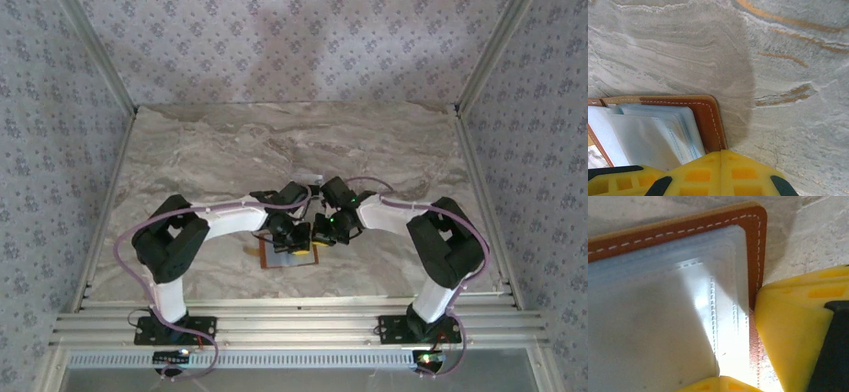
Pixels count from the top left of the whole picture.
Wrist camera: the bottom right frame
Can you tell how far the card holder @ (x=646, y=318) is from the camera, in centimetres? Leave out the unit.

6.3

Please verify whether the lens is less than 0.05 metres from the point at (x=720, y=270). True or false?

false

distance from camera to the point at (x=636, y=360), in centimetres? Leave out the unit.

6.6

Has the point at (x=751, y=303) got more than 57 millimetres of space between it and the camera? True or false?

true

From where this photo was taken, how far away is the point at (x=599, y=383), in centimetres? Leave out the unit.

6.2

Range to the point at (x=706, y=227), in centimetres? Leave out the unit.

6.5

